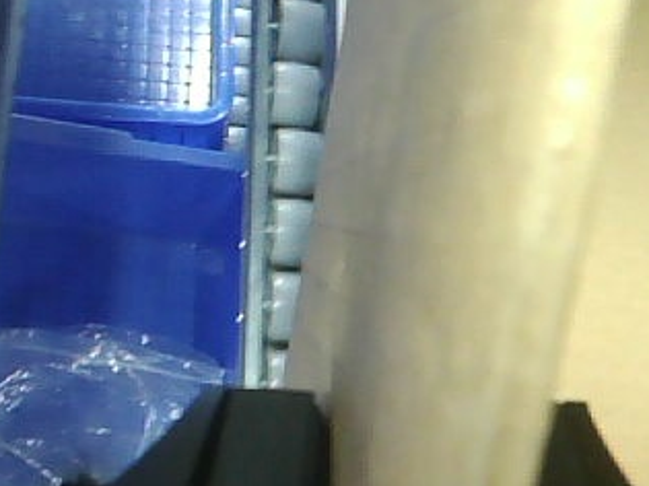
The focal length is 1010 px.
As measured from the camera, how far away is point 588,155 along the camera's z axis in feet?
0.23

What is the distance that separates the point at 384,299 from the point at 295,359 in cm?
9.7

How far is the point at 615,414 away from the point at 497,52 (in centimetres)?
26.8

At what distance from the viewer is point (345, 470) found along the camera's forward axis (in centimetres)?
9.1

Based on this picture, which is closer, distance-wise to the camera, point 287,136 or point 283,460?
point 283,460

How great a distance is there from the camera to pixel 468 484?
0.07 meters

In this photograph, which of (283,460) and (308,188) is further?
(308,188)

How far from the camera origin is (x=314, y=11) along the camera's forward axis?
0.45 metres

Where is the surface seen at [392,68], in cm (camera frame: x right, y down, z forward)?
(0.6, -1.7, 9.7)

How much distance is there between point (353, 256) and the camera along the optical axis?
10.6cm

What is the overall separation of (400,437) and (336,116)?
0.08 m

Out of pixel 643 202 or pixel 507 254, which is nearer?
pixel 507 254

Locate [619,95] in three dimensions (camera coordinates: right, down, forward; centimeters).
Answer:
(9.6, -4.8, 32.8)

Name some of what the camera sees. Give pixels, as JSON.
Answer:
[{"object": "blue bins", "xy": [130, 227]}]

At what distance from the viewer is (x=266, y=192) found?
423mm

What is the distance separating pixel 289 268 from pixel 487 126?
0.34m

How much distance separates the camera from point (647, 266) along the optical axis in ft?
1.07

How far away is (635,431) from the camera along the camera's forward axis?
32.0cm
